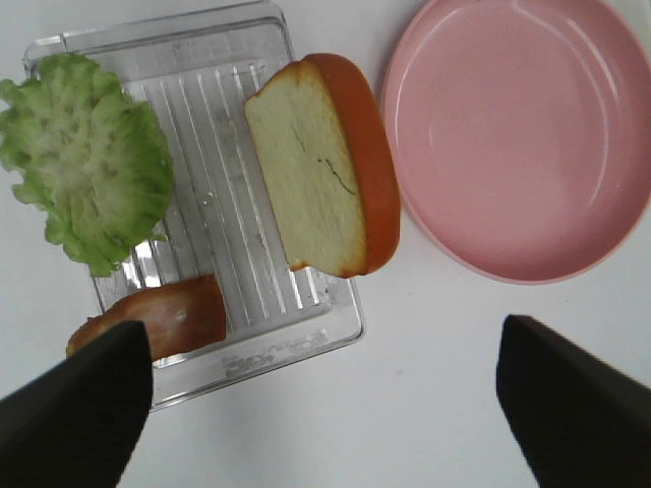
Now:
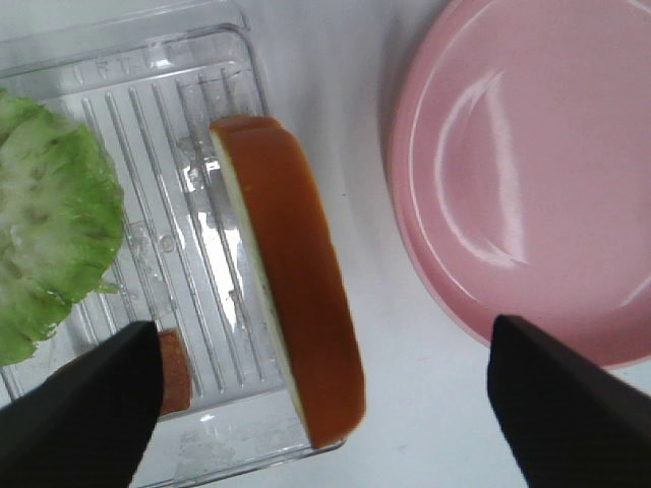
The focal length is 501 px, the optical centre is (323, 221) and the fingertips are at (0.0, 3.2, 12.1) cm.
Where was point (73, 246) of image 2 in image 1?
[134, 198]
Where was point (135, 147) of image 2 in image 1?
[183, 124]
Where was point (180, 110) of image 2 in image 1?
[219, 95]
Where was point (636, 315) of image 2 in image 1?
[569, 245]
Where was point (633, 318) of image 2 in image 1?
[567, 247]
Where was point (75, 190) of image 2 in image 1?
[137, 154]
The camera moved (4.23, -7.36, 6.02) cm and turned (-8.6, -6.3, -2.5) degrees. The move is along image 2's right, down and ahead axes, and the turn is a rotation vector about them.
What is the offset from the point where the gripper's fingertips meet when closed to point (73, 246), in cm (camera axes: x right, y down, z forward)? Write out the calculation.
In image 1: (134, 198)
Lens distortion: small
With the camera's turn undone = (134, 198) rotated by (8.6, 6.3, 2.5) degrees = (195, 117)
Shift in y = 117 - 246 = -129 px
Pixels from centre = 117 - 221 = -104 px
Depth = (focal length * move down - pixels from centre * move ahead) / shift = (501 * (-7.36) - (-104) * 6.02) / (-129) = (-3687.36 - (-626.08)) / (-129) = -3061.28 / (-129) = 23.7 cm
Right of the camera = (x - centre x) * depth / focal length = (73 - 323) * 23.7 / 501 = -11.8 cm
Down from the camera = (y - centre y) * depth / focal length = (246 - 221) * 23.7 / 501 = 1.2 cm
Offset = (right, down, depth) - fingertips = (-11.8, 1.2, 23.7) - (0.0, 3.2, 12.1) = (-11.8, -2.0, 11.6) cm
Between the fingers? no
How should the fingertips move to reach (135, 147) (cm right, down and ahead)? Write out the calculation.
In image 1: (183, 124)
Lens distortion: small
With the camera's turn undone = (183, 124) rotated by (8.6, 6.3, 2.5) degrees = (242, 41)
Shift in x = 242 - 135 = 107 px
Pixels from centre = 242 - 323 = -81 px
Depth = (focal length * move right - pixels from centre * move ahead) / shift = (501 * 4.23 - (-81) * 6.02) / 107 = (2119.23 - (-487.62)) / 107 = 2606.85 / 107 = 24.4 cm
Right of the camera = (x - centre x) * depth / focal length = (135 - 323) * 24.4 / 501 = -9.2 cm
Down from the camera = (y - centre y) * depth / focal length = (147 - 221) * 24.4 / 501 = -3.6 cm
Offset = (right, down, depth) - fingertips = (-9.2, -3.6, 24.4) - (0.0, 3.2, 12.1) = (-9.2, -6.8, 12.3) cm
Between the fingers? no
